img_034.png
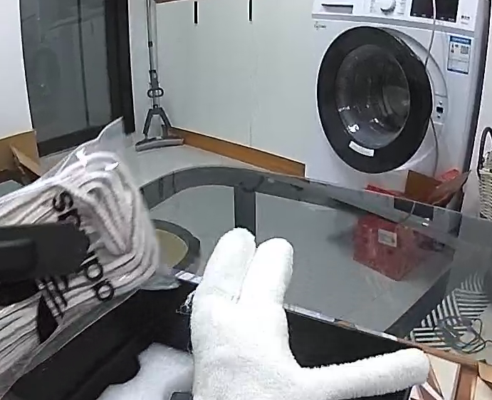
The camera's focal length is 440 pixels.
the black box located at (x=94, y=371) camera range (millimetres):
232
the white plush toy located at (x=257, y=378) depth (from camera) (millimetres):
107
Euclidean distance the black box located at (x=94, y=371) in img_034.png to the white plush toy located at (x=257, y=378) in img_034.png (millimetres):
164
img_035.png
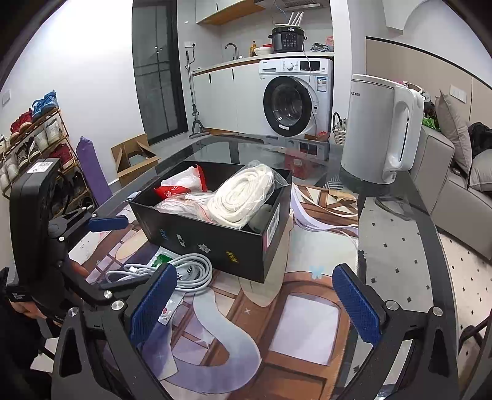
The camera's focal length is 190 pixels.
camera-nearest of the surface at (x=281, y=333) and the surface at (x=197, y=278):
surface at (x=281, y=333)
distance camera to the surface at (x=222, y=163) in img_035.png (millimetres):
258
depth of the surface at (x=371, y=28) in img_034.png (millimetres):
1251
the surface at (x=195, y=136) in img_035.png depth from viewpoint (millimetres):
2216
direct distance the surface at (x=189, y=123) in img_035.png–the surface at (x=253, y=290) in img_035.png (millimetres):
2534
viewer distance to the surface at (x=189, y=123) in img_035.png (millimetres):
2192
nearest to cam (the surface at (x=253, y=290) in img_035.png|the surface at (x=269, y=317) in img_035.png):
surface at (x=269, y=317) in img_035.png
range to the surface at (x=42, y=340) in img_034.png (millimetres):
145
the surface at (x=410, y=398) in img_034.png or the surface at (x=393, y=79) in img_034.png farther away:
surface at (x=393, y=79) in img_034.png
